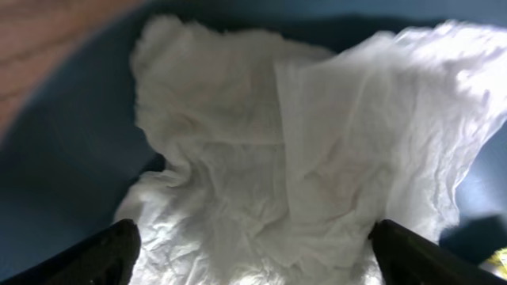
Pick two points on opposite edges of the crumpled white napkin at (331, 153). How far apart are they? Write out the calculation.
Physical size ≈ 12.4 cm
Opposite edges: (154, 150), (474, 157)
Apparent size = √((474 − 154)² + (157 − 150)²) = 320 px
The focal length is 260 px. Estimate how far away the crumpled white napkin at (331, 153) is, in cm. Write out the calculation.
Depth = focal length × physical size ÷ apparent size = 260 × 12.4 ÷ 320 = 10.1 cm
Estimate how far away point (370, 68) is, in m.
0.093
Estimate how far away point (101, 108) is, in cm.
11.1
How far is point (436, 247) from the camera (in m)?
0.071
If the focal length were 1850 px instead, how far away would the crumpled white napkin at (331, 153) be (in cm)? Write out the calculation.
Depth = focal length × physical size ÷ apparent size = 1850 × 12.4 ÷ 320 = 71.7 cm
